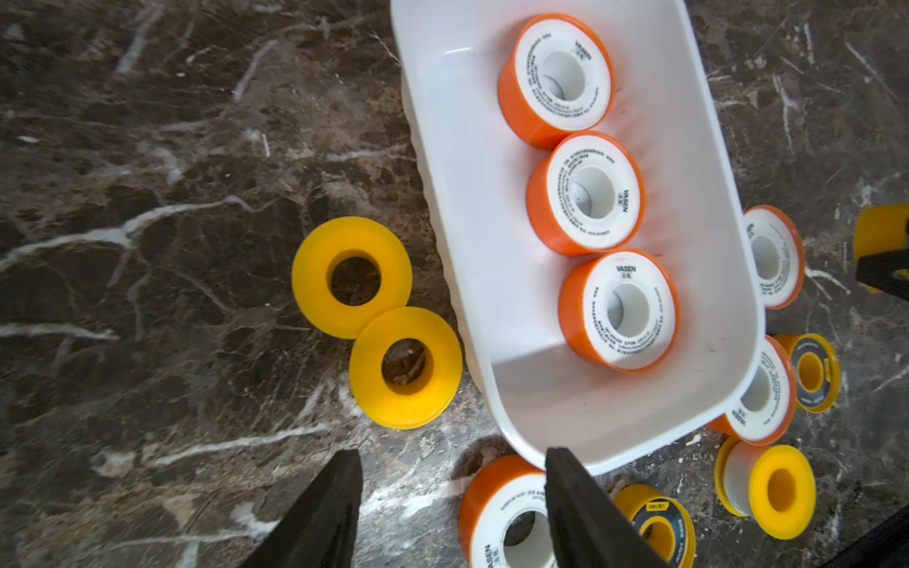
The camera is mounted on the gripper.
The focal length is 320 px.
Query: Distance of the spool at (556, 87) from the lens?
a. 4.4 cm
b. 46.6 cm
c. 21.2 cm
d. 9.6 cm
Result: c
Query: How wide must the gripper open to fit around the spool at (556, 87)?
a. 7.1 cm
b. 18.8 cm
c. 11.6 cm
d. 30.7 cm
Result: a
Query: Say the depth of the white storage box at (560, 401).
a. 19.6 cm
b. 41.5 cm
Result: a
